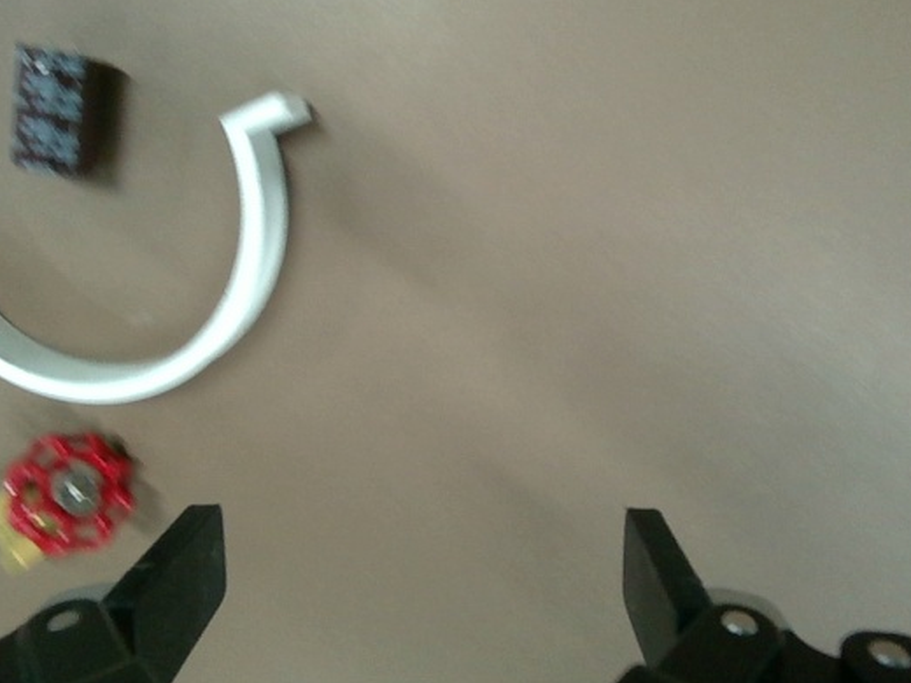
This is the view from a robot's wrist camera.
how much further forward from fingertips to the white curved strip at 235,316
(Unit: inches) Tell me briefly.
About 4.2 inches.
Calculate the tool-frame translation, excluding approach, that aligns the gripper with the black block at 63,111. (Unit: inches) Tell me briefly.
It needs 5.6 inches left and 4.7 inches up.
does the gripper need to shift right to line up with the white curved strip at 235,316
(Y/N)
N
The red handwheel valve at 67,492, left or right of the fingertips, and how much? (Unit: inches) Tell me briefly.
6.1 inches left, approximately.
To point directly at the white curved strip at 235,316, which way does the arm need to shift in the wrist camera view, upward or downward? Answer in a sentence.
Shift up, then it points at the white curved strip at 235,316.
I want to know how far the black block at 63,111 is from the camera. (Unit: inches) Tell me briefly.
It's about 10.0 inches away.
